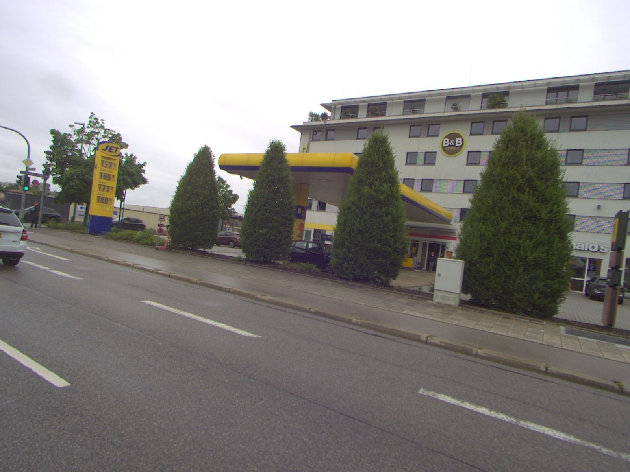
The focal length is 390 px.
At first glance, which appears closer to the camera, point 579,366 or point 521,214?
point 579,366

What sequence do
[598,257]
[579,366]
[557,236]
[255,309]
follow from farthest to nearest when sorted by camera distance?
[598,257] → [557,236] → [255,309] → [579,366]

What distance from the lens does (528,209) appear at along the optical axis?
1163 centimetres

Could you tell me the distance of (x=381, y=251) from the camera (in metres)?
14.3

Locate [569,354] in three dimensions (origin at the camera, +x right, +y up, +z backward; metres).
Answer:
(5.07, -2.28, -7.82)

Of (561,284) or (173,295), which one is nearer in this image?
(173,295)

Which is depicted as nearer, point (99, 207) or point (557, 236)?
point (557, 236)

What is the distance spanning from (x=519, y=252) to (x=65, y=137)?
2848cm

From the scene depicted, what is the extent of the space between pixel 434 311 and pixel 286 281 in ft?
16.4

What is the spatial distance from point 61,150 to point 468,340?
28.8 meters

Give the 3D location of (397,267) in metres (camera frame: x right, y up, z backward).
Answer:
(3.13, -1.17, -14.82)

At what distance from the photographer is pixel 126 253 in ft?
53.6

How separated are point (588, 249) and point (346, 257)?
2799 centimetres

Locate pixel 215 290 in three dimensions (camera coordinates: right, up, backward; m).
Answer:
(-2.71, -1.43, -10.46)

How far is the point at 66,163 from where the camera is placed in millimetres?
27701

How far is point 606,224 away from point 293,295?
107ft

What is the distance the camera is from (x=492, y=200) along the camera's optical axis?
1236 cm

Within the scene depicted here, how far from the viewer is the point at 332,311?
9.19 meters

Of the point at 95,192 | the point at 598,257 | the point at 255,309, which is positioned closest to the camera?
the point at 255,309

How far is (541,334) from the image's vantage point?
939 centimetres

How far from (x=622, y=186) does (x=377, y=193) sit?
1125 inches

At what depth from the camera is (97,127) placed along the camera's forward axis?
94.6ft

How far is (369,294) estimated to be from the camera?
1240cm
